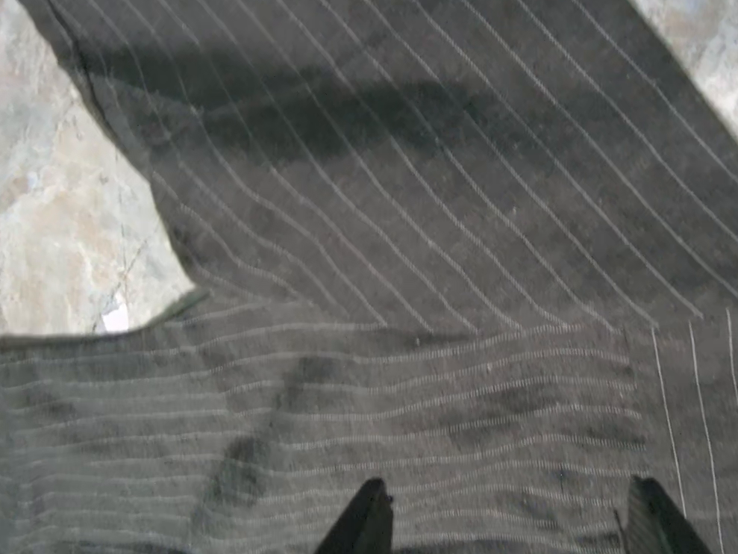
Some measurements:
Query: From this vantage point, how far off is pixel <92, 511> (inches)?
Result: The depth is 13.5 inches.
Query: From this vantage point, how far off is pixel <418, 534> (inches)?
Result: The depth is 9.4 inches.
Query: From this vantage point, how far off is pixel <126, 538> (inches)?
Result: The depth is 13.3 inches.
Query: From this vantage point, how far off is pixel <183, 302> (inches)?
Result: The depth is 9.9 inches.
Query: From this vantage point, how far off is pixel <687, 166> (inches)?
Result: The depth is 5.2 inches.
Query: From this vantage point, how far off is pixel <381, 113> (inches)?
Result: The depth is 6.9 inches.
